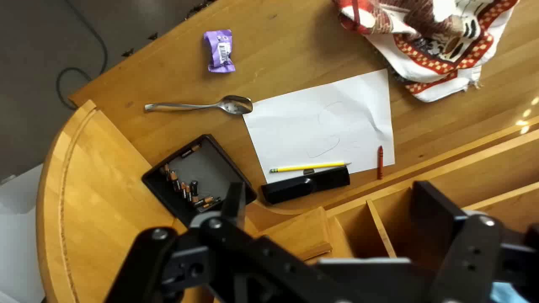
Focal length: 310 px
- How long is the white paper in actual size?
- Approximately 27.9 centimeters.
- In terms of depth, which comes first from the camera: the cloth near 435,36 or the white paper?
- The cloth.
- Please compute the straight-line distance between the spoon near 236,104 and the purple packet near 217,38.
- Approximately 12.2 centimeters.
